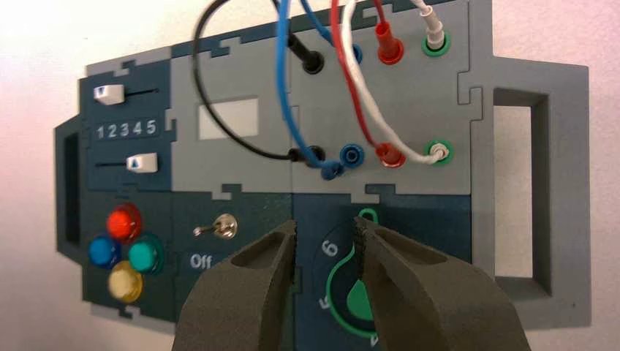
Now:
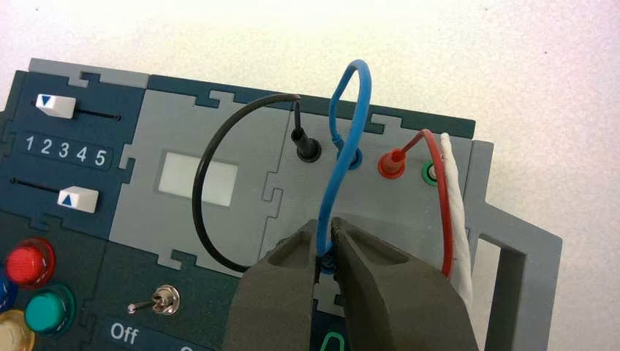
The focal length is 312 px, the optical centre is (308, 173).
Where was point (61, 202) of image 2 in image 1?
[130, 167]
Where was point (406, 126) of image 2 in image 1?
[399, 9]
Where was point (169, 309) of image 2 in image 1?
[229, 233]
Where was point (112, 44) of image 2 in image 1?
[146, 46]
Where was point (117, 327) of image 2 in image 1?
[195, 257]
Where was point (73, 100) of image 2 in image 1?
[121, 86]
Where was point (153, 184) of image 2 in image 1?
[195, 135]
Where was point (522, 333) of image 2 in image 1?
[558, 173]
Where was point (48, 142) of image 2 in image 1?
[113, 127]
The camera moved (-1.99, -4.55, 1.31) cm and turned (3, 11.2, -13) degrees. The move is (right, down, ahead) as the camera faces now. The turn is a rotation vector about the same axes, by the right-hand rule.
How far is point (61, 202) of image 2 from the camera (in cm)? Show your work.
Same point in image 1: (130, 167)
Lens distortion: small
Without the rotation = (130, 167) rotated by (-3, -11.2, 13) degrees = (44, 130)
Shift in y = 130 − 202 = -72 px
Pixels from centre = 130 − 173 = -43 px
Depth = (focal length × move down − pixels from centre × move ahead) / shift = (312 × (-4.55) − (-43) × 1.31) / (-72) = (-1419.6 − (-56.33)) / (-72) = -1363.27 / (-72) = 18.9 cm
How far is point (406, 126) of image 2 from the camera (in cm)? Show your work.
Same point in image 1: (399, 9)
Lens distortion: small
Without the rotation = (399, 9) rotated by (-3, -11.2, 13) degrees = (365, 52)
Shift in y = 52 − 126 = -74 px
Pixels from centre = 52 − 173 = -121 px
Depth = (focal length × move down − pixels from centre × move ahead) / shift = (312 × (-4.55) − (-121) × 1.31) / (-74) = (-1419.6 − (-158.51)) / (-74) = -1261.09 / (-74) = 17.0 cm
